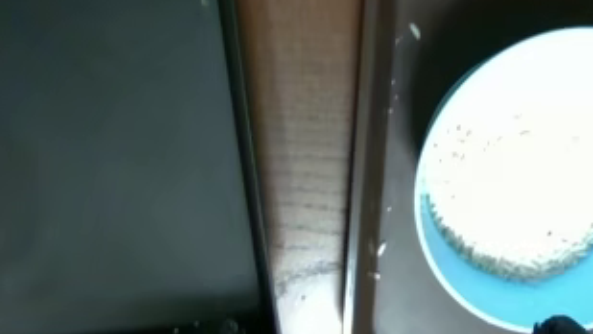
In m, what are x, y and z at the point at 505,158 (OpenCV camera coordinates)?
(0.088, -0.003, 0.254)

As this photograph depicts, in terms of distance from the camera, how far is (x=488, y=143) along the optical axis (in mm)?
252

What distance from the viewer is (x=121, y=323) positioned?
11.31 inches

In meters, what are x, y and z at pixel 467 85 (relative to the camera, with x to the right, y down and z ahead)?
(0.061, -0.029, 0.215)

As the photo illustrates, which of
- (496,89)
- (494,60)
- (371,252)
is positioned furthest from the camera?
(371,252)

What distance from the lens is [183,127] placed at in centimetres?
26.1

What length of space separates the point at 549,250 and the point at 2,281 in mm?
233

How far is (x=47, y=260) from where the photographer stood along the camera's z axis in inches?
10.95

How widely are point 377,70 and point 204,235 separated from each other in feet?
0.33

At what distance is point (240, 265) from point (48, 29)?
0.401 ft

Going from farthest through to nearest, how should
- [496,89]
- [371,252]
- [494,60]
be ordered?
1. [371,252]
2. [496,89]
3. [494,60]

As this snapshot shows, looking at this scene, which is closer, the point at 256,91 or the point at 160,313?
the point at 256,91

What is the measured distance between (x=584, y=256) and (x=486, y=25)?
11.2 centimetres

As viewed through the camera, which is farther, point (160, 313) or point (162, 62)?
point (160, 313)

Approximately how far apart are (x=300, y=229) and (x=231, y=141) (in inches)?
1.94

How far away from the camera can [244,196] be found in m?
0.27

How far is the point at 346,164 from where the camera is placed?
26.8cm

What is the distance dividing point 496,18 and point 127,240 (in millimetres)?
180

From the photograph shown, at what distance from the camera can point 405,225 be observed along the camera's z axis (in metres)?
0.28

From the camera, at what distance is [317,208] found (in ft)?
0.90

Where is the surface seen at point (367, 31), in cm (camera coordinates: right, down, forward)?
(2.9, -5.5, 24.9)

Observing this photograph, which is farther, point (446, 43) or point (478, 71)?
point (446, 43)

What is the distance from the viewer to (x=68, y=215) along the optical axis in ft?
0.89
